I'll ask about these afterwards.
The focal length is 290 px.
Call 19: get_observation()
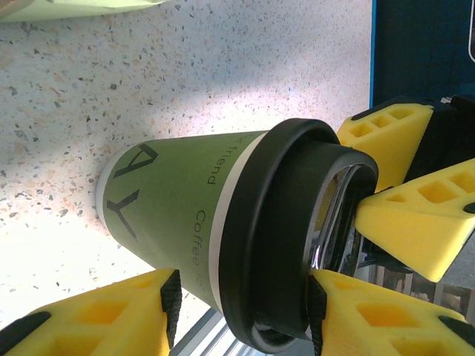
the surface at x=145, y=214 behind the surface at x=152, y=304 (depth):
5 cm.
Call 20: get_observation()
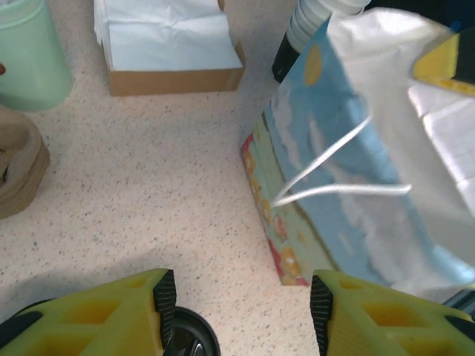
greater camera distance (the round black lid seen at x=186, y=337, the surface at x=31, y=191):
The surface at x=31, y=191.
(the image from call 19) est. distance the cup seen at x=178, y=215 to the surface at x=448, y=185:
10 cm.
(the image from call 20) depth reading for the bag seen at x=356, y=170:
21 cm.
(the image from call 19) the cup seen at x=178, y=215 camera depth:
10 cm.
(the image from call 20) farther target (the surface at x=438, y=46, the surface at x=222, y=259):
The surface at x=222, y=259.
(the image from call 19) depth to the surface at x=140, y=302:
7 cm.
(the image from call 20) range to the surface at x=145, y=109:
44 cm.
